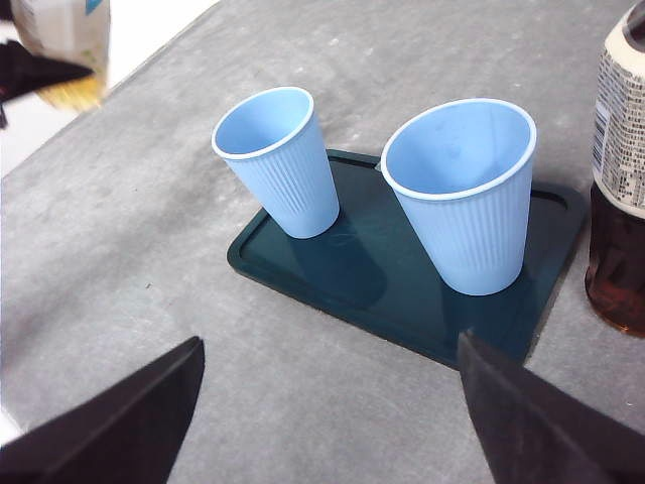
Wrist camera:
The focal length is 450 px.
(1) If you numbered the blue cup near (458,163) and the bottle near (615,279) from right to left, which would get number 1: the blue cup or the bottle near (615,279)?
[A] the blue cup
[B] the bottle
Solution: B
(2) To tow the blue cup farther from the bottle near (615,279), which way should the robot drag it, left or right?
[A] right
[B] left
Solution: B
